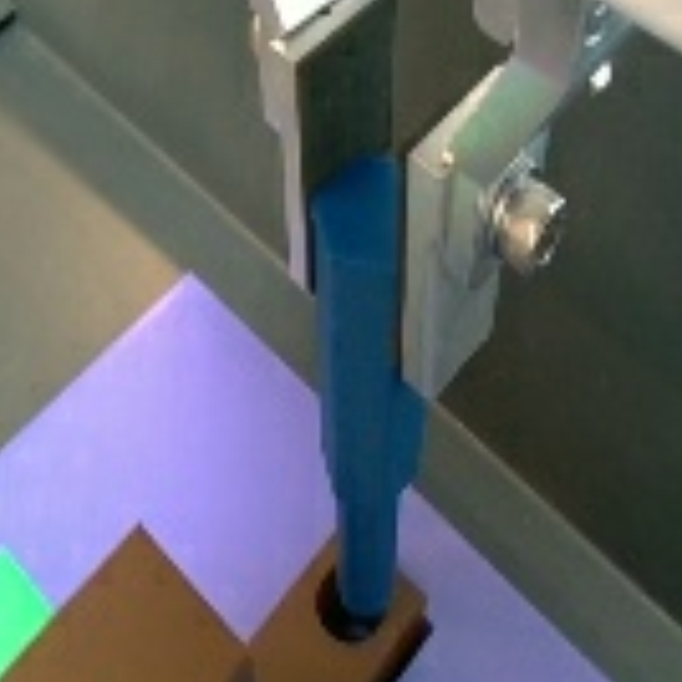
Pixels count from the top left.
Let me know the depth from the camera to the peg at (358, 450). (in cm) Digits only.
16.3
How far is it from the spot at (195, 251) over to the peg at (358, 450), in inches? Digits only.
8.8
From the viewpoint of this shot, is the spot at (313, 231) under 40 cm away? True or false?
True.
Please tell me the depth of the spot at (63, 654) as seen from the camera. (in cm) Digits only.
13.4
